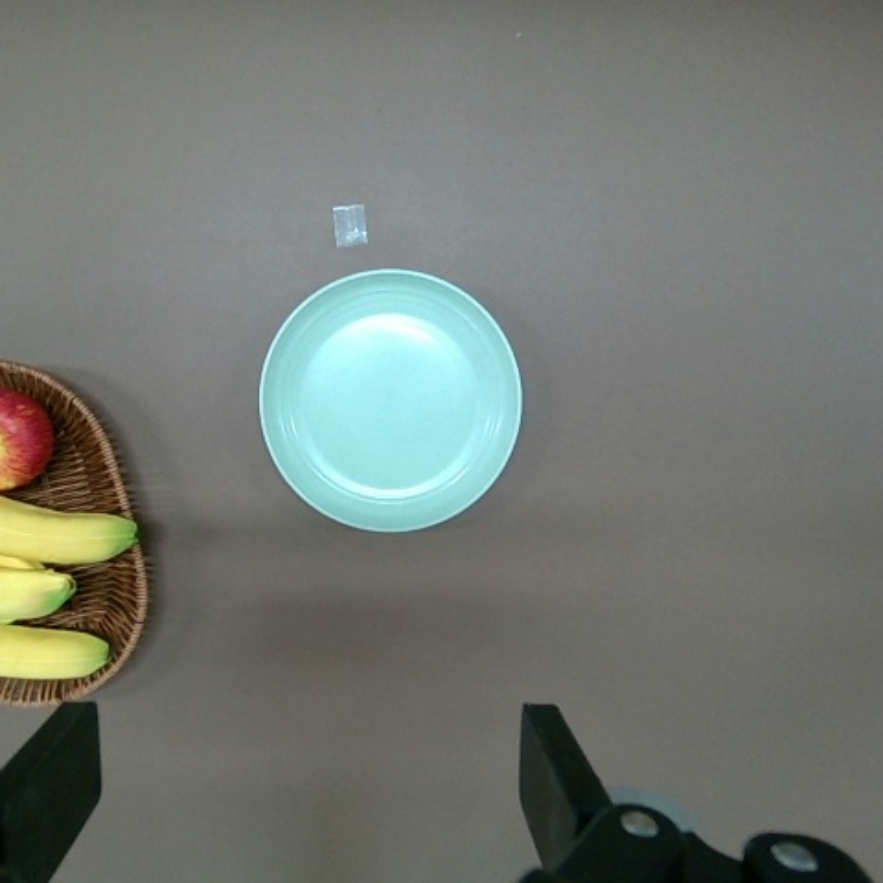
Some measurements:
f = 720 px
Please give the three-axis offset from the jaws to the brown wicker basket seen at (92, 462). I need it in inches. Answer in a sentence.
For the tool tip to get to the brown wicker basket seen at (92, 462), move it 7.8 in left, 0.7 in up and 15.7 in forward.

